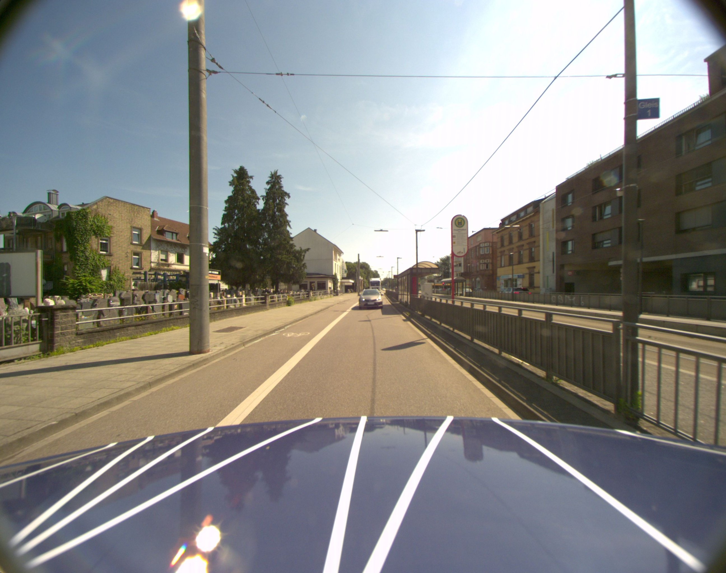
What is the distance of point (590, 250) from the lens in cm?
2744

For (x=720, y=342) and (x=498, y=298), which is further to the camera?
(x=498, y=298)

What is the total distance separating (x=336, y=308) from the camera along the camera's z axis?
21081 millimetres

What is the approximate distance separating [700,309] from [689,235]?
1387cm

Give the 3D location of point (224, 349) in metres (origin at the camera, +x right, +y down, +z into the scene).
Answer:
(-3.68, 1.59, 6.71)

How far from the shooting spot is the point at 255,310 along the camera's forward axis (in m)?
14.4

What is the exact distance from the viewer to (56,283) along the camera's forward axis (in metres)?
26.8

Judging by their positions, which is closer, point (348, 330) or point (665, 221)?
point (348, 330)

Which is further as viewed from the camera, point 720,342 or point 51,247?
point 51,247

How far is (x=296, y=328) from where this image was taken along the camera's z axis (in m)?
10.7

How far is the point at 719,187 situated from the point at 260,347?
96.9 feet

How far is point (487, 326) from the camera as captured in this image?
5.28 m

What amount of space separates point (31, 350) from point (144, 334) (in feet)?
7.97

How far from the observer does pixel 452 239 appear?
27.0 feet

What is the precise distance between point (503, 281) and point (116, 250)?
57.5 metres

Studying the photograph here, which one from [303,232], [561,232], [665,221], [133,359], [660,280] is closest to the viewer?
[133,359]

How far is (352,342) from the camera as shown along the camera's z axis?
7.76 metres

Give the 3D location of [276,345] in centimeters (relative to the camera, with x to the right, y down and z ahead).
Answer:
(-261, 167, 754)

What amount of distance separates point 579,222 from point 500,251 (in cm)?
1954

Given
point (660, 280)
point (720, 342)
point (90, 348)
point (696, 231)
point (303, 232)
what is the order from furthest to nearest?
point (303, 232), point (660, 280), point (696, 231), point (720, 342), point (90, 348)

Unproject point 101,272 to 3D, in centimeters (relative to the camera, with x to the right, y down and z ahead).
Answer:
(-2969, -196, 2878)

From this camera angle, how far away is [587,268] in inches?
1248

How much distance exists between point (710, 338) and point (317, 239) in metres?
49.4
